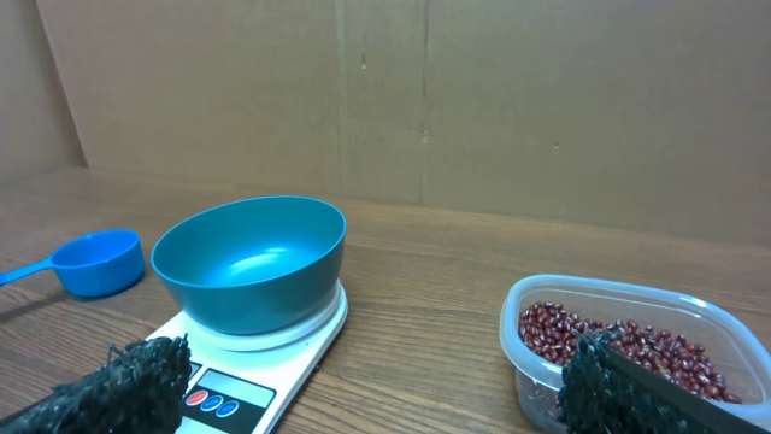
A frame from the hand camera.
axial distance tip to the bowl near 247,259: 29.0 cm.
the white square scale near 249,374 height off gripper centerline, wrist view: Down 17.0 cm.
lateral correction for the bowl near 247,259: Left 14.7 cm.
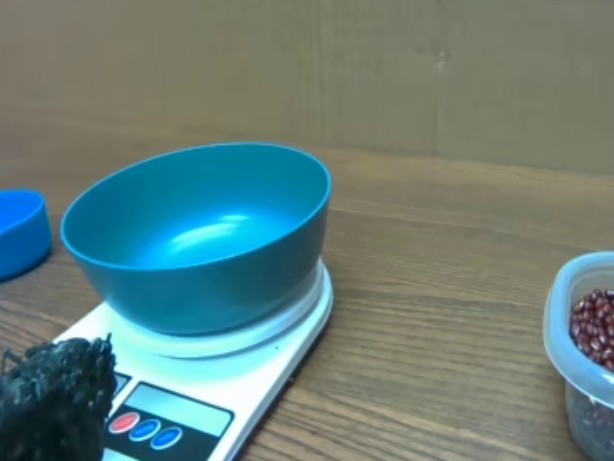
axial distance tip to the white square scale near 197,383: 15.9 cm.
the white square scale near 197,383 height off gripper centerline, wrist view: Down 17.0 cm.
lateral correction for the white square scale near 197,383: Left 10.7 cm.
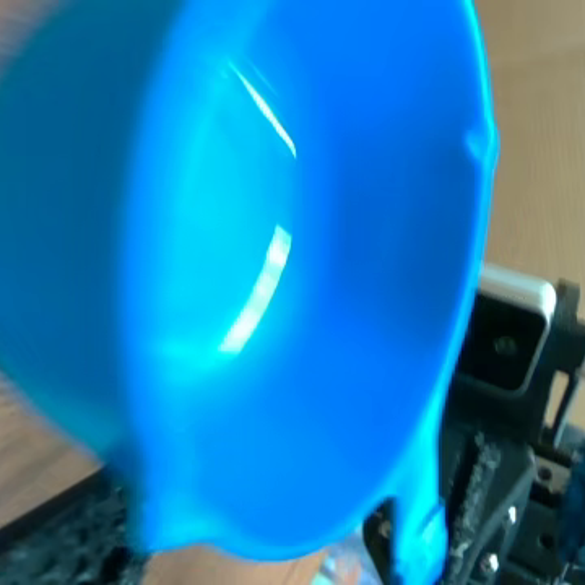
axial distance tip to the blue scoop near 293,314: 3.7 cm.
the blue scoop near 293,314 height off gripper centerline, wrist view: Up 1.4 cm.
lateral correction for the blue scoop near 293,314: Left 1.7 cm.
